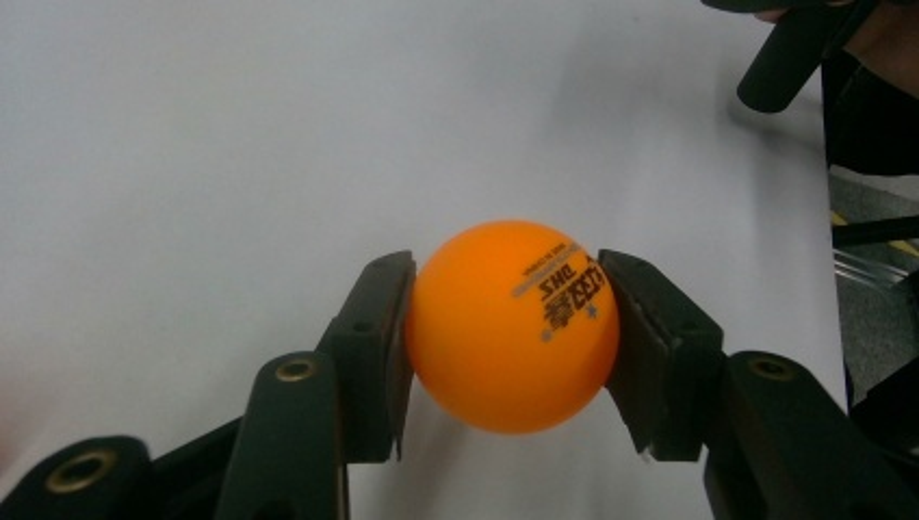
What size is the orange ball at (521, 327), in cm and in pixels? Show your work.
Physical size ≈ 3.4 cm
Opposite edges: (406, 327), (618, 327)
Size in pixels = 618 − 406 = 212 px
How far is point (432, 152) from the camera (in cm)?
19.1
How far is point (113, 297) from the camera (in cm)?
13.6
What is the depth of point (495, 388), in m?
0.066
